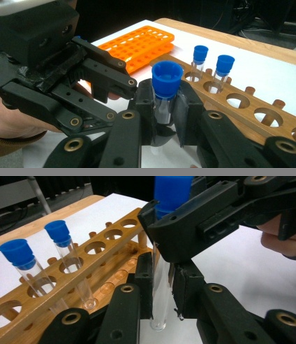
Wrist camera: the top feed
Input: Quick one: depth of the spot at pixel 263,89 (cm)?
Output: 27.6 cm
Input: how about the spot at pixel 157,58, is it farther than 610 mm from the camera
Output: No
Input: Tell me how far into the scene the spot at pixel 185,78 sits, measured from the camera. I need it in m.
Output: 0.200 m
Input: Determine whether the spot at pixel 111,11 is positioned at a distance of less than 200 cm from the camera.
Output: Yes
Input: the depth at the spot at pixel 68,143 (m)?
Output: 0.054 m
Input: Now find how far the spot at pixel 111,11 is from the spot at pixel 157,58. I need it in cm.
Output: 106.0 cm
